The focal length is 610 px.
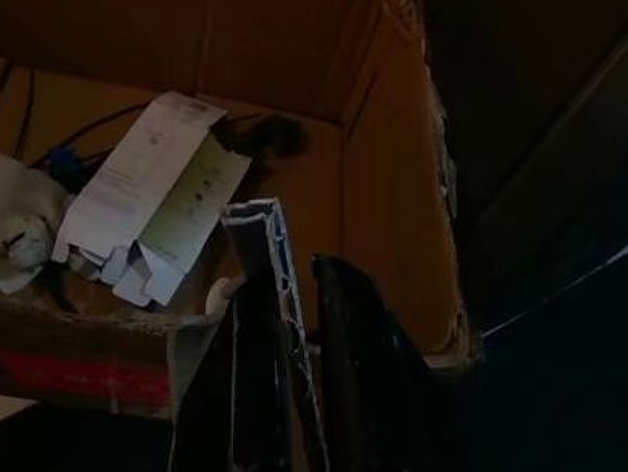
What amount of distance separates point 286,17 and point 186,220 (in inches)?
6.51

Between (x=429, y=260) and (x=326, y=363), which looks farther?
(x=429, y=260)

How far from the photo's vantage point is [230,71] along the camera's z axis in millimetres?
489

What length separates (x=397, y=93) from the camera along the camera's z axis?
1.229 ft

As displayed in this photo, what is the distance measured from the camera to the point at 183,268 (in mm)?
407

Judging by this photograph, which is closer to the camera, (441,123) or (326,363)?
(326,363)

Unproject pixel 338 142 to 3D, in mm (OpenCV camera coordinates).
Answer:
(19, -77, 512)

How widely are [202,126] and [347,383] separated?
389 millimetres

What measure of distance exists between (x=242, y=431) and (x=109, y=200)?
13.96 inches

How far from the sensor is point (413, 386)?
8.1 centimetres

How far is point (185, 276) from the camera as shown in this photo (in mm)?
406

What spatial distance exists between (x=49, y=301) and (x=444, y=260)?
269 mm

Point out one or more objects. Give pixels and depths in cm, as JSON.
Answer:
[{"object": "folded paper leaflet", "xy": [150, 195], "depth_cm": 40.9}, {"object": "pale plastic strip", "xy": [285, 279], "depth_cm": 9.9}]

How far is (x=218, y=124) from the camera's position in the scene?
46.5 cm

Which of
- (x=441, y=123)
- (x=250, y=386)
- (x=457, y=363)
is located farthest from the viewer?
(x=441, y=123)

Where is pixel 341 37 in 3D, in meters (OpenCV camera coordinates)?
(0.020, -0.148, 0.456)

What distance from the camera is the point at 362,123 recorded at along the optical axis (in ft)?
1.493

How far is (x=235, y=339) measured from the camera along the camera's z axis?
8.4cm
